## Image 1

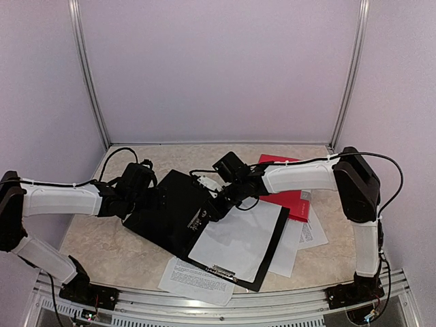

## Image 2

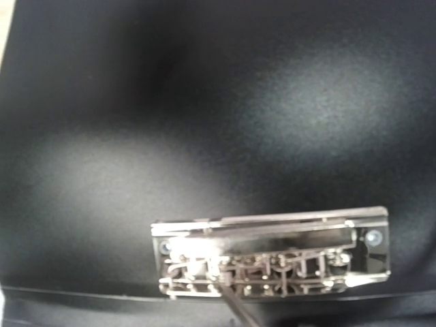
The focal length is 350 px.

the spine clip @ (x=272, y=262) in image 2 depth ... 13.0 centimetres.
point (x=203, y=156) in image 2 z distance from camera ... 15.7 centimetres.
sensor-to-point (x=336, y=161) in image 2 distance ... 14.0 centimetres.
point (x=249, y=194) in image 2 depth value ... 14.7 centimetres.
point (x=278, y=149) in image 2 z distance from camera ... 14.8 centimetres.
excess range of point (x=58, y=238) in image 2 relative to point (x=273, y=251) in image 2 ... 4.5 centimetres.
